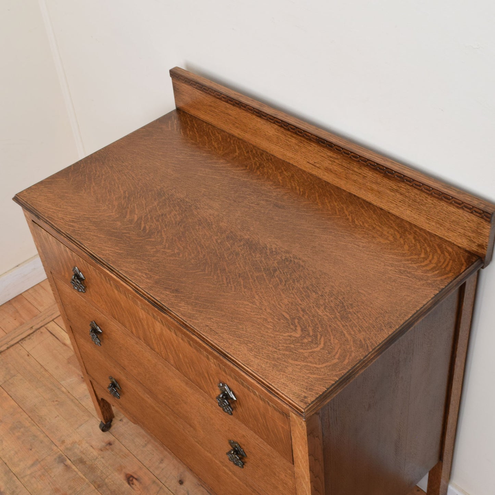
Along the camera's viewing axis, the wooden leg at [97, 402] is 8.7 feet out.
In the real scene, the dark metal pull at [225, 398] and the wooden leg at [97, 402] are separated by 3.0 feet, point to point.
Looking through the camera, the dark metal pull at [225, 398] is about 6.0 feet away.
